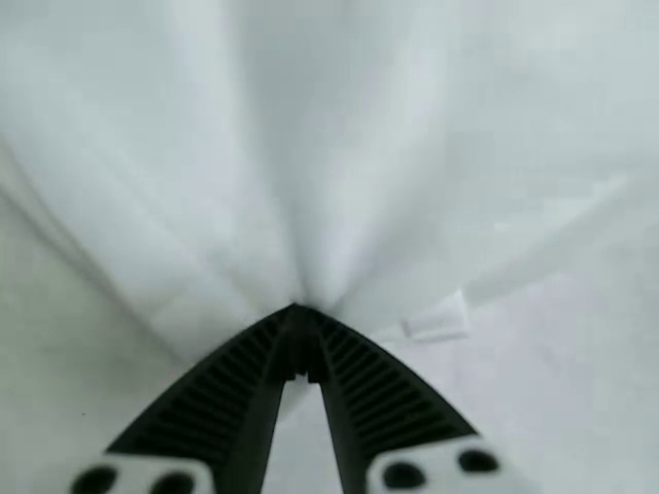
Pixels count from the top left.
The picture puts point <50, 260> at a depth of 11.7 centimetres.
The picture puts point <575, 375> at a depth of 12.1 centimetres.
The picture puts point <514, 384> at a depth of 12.3 centimetres.
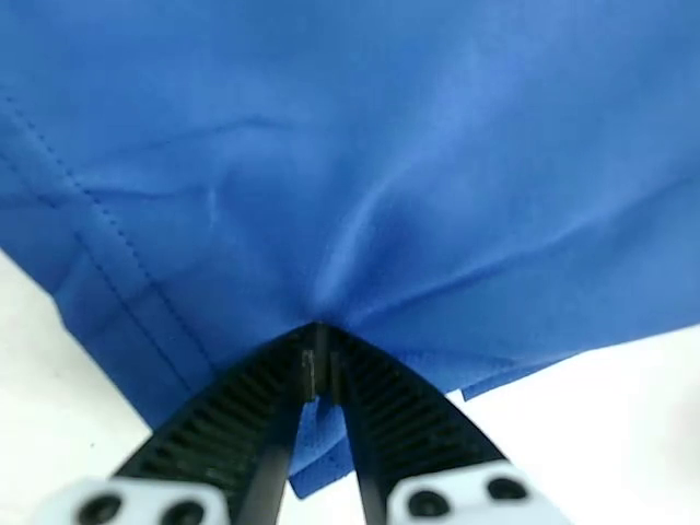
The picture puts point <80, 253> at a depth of 11.1 centimetres.
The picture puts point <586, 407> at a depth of 13.0 centimetres.
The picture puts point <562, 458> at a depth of 13.9 centimetres.
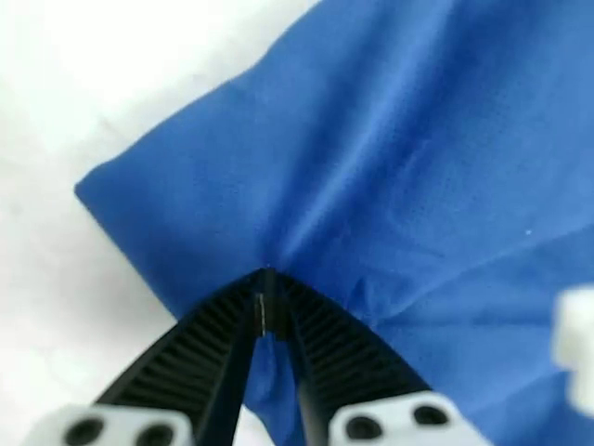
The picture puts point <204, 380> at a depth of 8.7 centimetres.
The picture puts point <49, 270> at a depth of 12.6 centimetres.
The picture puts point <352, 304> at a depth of 13.5 centimetres.
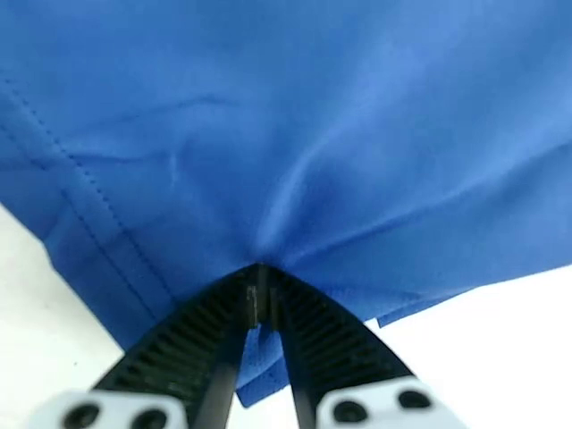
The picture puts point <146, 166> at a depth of 11.5 centimetres.
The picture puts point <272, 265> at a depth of 13.0 centimetres.
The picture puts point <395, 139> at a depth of 12.3 centimetres.
